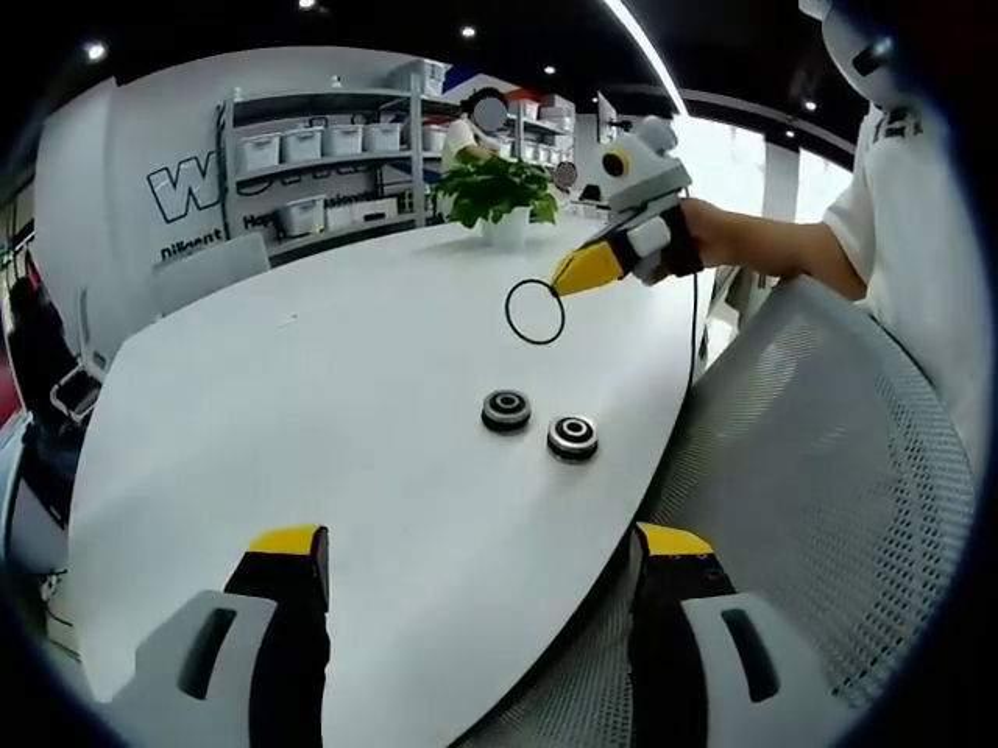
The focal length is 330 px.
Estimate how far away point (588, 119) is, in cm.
424.3
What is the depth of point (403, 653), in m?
0.131
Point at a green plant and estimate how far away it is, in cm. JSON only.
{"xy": [487, 187], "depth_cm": 80.0}
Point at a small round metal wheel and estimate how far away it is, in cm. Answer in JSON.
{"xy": [507, 405], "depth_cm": 28.4}
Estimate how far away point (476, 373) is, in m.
0.360
